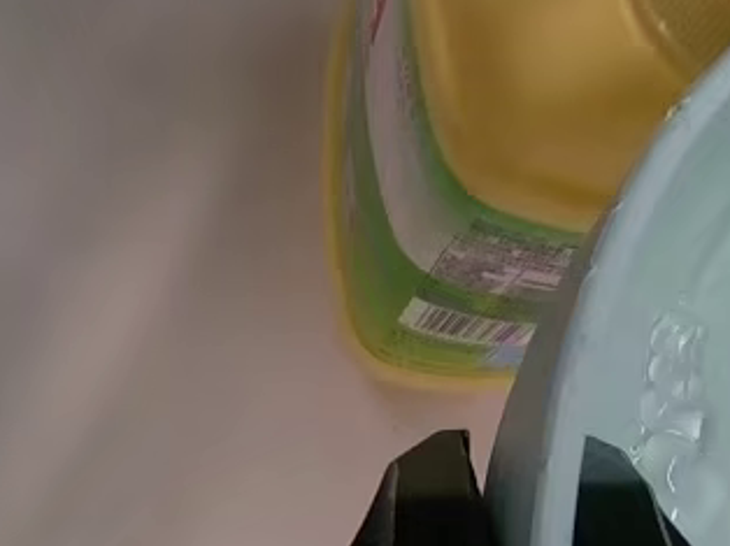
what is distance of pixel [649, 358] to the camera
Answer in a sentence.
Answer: The z-distance from the camera to pixel [649, 358] is 11.0 cm.
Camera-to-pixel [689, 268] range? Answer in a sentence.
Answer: In camera coordinates, pixel [689, 268] has a depth of 11.0 cm.
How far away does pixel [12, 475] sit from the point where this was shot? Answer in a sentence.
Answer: The estimated depth of pixel [12, 475] from the camera is 20.9 cm.
